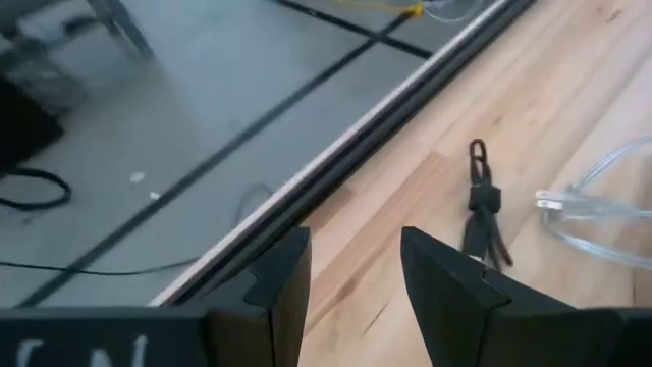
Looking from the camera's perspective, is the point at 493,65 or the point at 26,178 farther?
the point at 26,178

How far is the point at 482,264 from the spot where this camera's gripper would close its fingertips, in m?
0.041

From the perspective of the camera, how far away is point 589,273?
21.4cm

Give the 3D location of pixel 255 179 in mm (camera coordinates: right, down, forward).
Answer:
(-309, -28, 1390)

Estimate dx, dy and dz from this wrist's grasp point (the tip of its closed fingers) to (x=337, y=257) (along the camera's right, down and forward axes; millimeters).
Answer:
(-3, 35, 142)

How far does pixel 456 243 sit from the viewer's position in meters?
0.243

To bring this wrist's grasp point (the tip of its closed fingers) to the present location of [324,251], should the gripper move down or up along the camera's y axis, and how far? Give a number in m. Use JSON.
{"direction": "down", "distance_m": 0.031}

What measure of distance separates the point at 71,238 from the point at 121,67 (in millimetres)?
1237

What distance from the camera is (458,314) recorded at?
70 millimetres

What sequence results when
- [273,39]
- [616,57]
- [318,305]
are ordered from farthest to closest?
[273,39], [616,57], [318,305]

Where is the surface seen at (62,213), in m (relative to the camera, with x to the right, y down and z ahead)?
(-1.182, 0.120, 1.449)

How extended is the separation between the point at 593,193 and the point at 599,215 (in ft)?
0.109

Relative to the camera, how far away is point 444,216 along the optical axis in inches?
10.08

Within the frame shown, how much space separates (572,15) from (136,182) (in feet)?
5.294

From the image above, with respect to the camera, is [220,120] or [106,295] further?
[220,120]

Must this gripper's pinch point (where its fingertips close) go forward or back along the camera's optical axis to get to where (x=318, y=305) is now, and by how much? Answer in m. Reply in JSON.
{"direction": "forward", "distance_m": 0.123}

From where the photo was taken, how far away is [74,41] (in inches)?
85.46

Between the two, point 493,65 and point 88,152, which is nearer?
point 493,65

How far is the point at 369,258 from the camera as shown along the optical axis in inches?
9.73

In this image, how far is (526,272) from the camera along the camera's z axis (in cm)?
22.1

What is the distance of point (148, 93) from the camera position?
189.0cm

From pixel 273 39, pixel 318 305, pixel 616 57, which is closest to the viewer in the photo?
pixel 318 305

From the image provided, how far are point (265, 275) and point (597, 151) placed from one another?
308 millimetres

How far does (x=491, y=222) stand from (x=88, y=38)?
2.842 metres

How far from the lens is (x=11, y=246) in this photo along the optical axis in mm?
1389

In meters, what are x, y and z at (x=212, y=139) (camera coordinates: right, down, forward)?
(-0.556, -0.227, 1.576)

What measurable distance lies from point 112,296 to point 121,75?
147.2 centimetres
